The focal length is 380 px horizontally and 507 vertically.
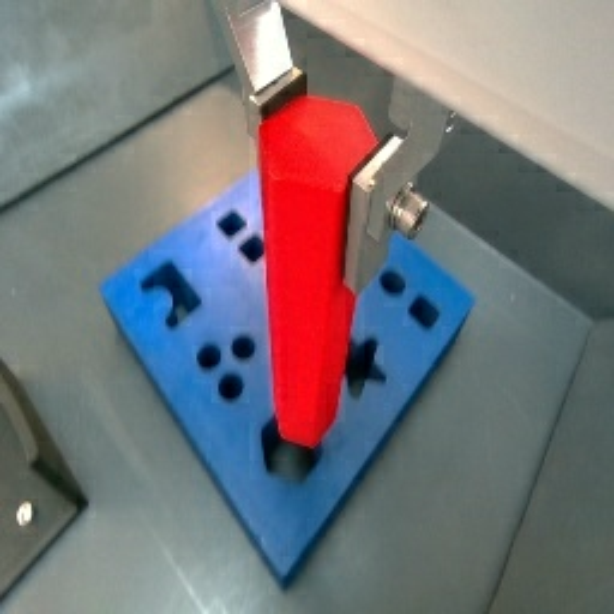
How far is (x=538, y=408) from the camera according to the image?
33.4cm

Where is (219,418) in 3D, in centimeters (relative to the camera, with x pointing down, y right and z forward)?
(5.9, -5.7, 26.4)

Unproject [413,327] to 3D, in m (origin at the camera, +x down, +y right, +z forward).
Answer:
(0.013, 0.094, 0.308)

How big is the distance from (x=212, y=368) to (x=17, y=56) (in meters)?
0.372

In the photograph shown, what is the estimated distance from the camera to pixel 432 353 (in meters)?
0.297

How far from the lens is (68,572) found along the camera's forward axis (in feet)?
0.854

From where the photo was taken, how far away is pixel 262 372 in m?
0.283

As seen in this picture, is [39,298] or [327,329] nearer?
[327,329]

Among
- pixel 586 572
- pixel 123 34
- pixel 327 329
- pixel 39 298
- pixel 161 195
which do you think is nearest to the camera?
pixel 327 329

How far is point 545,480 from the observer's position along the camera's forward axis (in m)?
0.290

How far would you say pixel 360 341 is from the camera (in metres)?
0.300

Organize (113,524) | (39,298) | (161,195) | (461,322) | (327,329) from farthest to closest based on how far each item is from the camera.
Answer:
1. (161,195)
2. (39,298)
3. (461,322)
4. (113,524)
5. (327,329)

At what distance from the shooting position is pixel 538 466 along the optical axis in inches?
12.20

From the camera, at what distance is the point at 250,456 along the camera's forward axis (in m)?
0.253

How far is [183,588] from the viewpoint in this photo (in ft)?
0.847

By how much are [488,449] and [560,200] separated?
7.97 inches

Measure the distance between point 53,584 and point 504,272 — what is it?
458 mm

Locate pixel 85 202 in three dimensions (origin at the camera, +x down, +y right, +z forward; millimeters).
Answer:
(-91, -250, 432)

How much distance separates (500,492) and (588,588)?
0.238 feet

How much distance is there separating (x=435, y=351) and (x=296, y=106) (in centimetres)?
21.3

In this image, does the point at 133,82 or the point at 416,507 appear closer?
the point at 416,507

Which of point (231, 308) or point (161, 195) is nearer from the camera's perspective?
point (231, 308)

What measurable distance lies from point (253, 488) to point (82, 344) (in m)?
0.208
